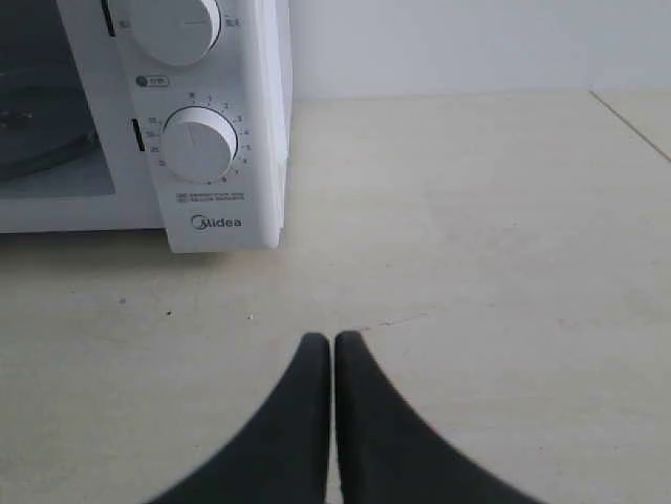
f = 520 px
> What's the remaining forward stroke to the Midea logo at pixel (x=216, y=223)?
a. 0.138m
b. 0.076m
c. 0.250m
c. 0.250m
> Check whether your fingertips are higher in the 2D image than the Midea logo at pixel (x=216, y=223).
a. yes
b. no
b. no
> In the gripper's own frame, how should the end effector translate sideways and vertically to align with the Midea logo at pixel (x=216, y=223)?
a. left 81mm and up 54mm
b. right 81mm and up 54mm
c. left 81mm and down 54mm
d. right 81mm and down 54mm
c. left 81mm and down 54mm
